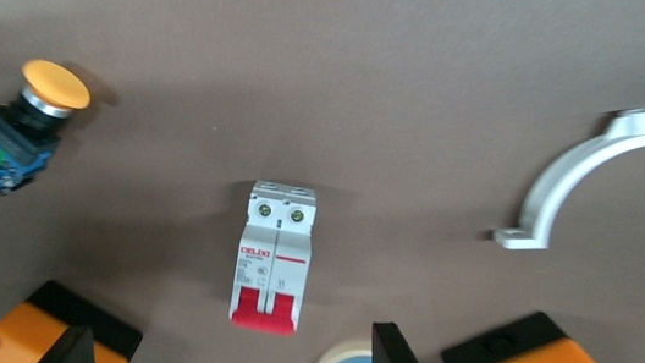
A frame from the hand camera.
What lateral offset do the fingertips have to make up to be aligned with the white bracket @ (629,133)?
right: 8.3 in
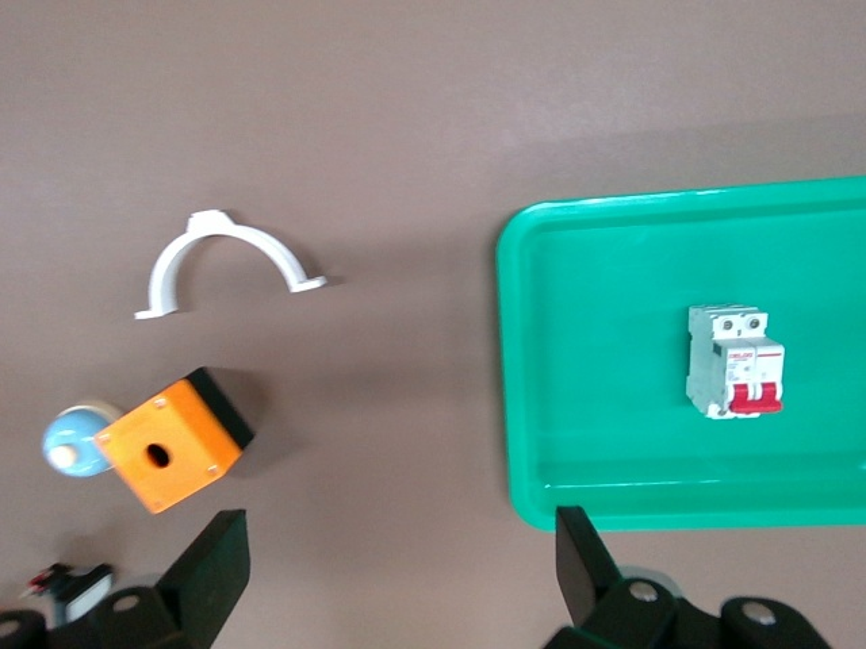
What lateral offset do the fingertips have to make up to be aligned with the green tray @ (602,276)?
right: 5.4 in
